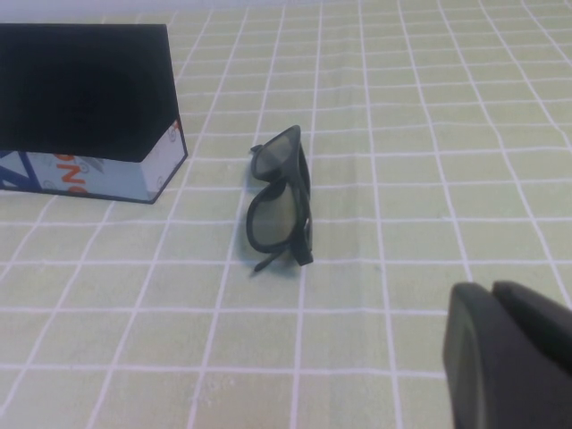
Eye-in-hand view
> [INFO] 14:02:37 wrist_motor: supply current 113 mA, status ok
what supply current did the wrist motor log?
The wrist motor logged a supply current of 113 mA.
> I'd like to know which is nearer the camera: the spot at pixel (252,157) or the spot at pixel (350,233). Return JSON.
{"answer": "spot at pixel (350,233)"}
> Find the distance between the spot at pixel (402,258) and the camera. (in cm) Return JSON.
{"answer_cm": 33.5}
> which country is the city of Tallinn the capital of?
Estonia
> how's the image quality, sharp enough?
It's fairly evenly lit and mostly clear, though a bit soft, with the dark part at the lower right looking blurry.
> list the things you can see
Sunglasses, a box with a black top and white and blue sides, a tiled surface, and a dark gripper part.
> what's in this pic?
A pair of dark sunglasses sits on a pale tiled surface, with a box with a black top at the upper left and a dark gripper part at the lower right.
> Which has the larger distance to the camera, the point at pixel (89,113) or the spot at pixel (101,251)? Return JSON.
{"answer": "point at pixel (89,113)"}
